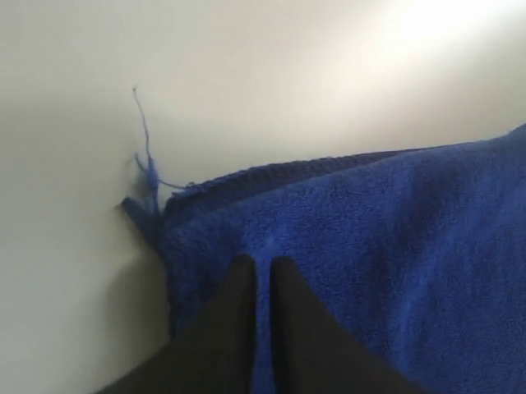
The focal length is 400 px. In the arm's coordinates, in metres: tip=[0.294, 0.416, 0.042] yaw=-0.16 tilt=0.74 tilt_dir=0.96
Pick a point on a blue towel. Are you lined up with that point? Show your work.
Blue towel: at (406, 240)
Spot straight below the gripper: (228, 289)
Gap right in the picture ≈ 0.078 m
Gap up in the picture ≈ 0.023 m
Picture right, in the arm's axes = (cos(yaw), sin(yaw)) = (cos(-0.16), sin(-0.16)) = (0.987, -0.159)
Picture up, in the arm's axes = (-sin(yaw), cos(yaw)) = (0.159, 0.987)
Move = gap right × picture right + gap up × picture up = 0.078 × (0.987, -0.159) + 0.023 × (0.159, 0.987) = (0.081, 0.010) m
Target = tip + move = (0.294, 0.416) + (0.081, 0.010) = (0.375, 0.426) m
Length of the move = √(0.081² + 0.010²) = 0.082 m
Lined up (within 0.02 m)? 0.082 ≥ 0.02, so no
